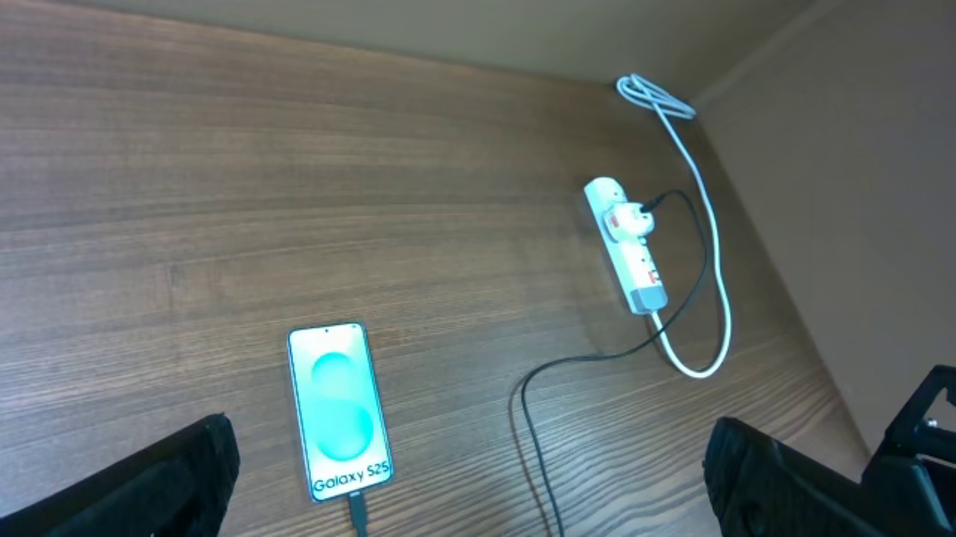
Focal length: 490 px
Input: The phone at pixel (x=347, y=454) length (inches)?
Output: Roughly 6 inches at its longest.
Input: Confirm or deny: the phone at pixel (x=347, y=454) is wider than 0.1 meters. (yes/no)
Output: no
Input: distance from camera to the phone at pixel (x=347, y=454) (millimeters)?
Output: The depth is 410 millimeters.
